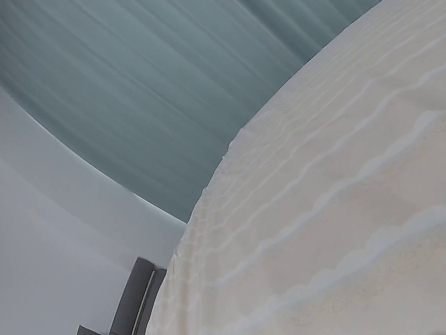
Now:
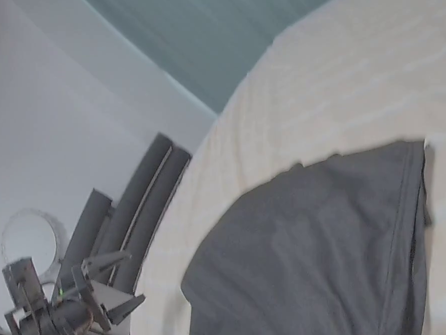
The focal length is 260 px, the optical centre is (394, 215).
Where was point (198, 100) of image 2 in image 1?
[174, 217]
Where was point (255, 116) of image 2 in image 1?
[201, 255]
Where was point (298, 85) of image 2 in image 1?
[238, 209]
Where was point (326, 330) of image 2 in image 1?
out of view
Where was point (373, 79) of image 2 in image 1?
[316, 201]
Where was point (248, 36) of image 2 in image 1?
[209, 144]
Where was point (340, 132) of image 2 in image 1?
[278, 316]
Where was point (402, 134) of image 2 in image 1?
out of view
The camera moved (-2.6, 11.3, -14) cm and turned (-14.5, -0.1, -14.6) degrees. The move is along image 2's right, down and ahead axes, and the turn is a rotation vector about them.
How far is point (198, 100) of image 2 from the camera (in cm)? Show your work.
Match in image 1: (174, 217)
Lens distortion: too large to triangulate
Depth ~ 179.7 cm
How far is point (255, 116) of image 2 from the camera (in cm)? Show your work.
Match in image 1: (201, 255)
Lens distortion: too large to triangulate
Depth ~ 55.6 cm
